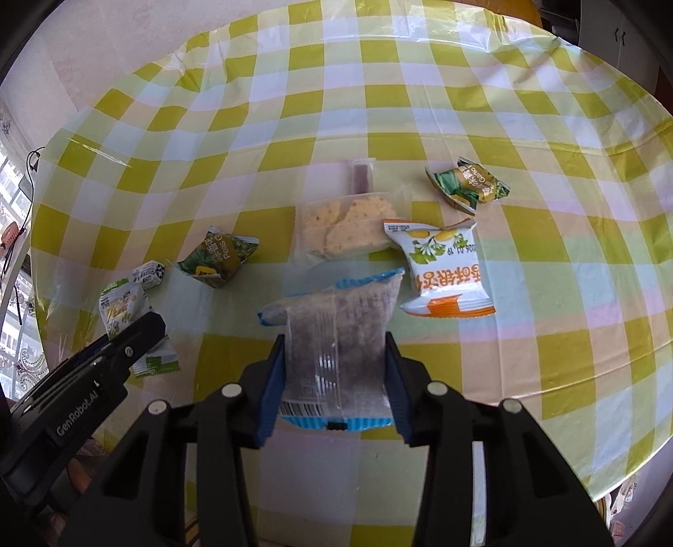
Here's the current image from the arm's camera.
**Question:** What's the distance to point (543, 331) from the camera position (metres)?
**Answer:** about 0.127 m

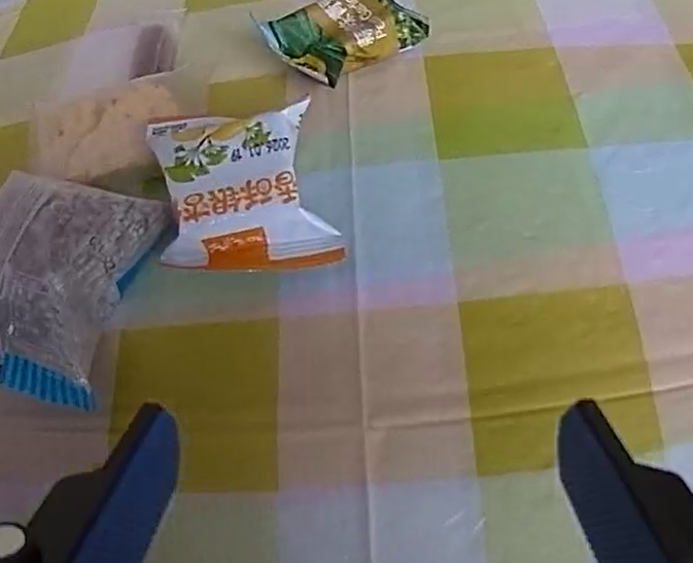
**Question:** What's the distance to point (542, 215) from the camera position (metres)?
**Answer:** about 0.206 m

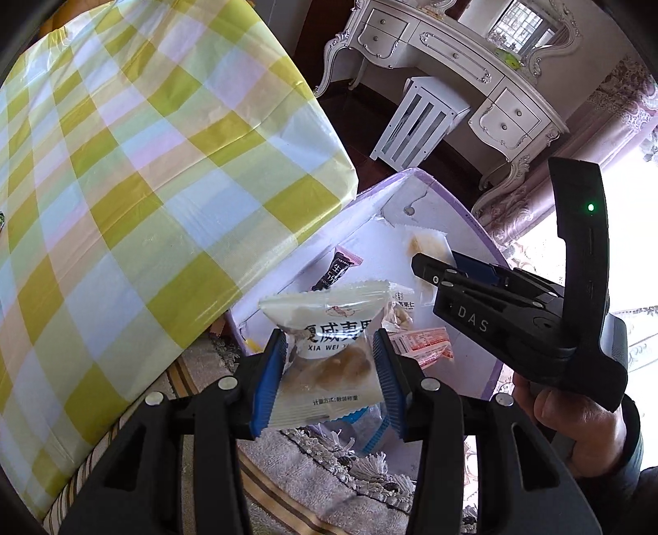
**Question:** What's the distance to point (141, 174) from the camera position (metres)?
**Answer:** about 0.161 m

